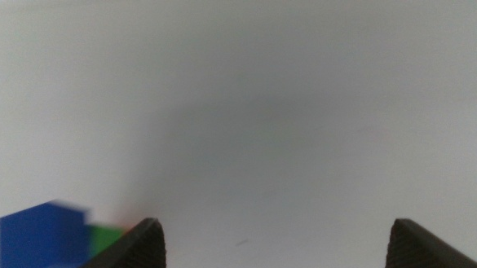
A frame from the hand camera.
How much lateral travel brings the tool tip in line with the blue cube (cm)? Return JSON. Count right as positive. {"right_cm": -18.4}
